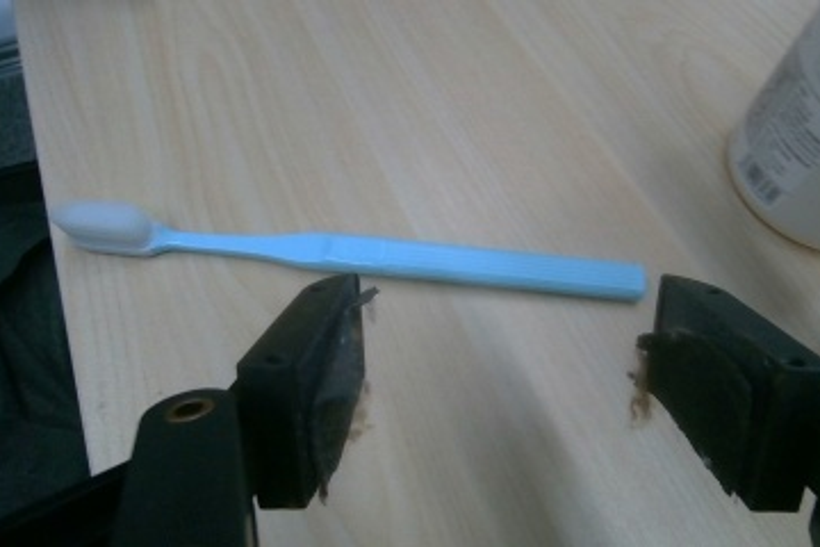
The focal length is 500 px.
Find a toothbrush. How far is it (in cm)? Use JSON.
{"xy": [108, 226], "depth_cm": 15.1}
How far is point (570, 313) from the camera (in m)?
0.159
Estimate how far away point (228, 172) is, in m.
0.176
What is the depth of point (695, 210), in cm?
17.8
